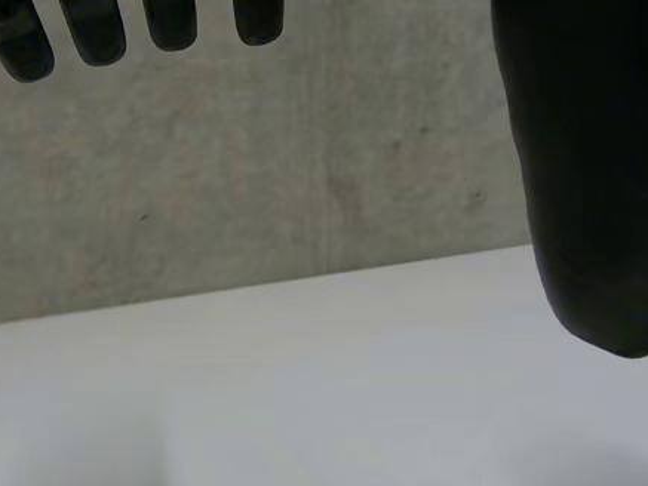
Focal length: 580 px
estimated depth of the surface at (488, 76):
73 centimetres
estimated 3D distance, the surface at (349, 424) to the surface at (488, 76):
48 centimetres
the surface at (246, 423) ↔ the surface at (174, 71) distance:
38 centimetres
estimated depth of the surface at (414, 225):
75 centimetres
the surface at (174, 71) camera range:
61 centimetres
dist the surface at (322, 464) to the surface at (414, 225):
41 centimetres
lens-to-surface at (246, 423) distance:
44 centimetres
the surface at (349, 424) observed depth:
44 centimetres
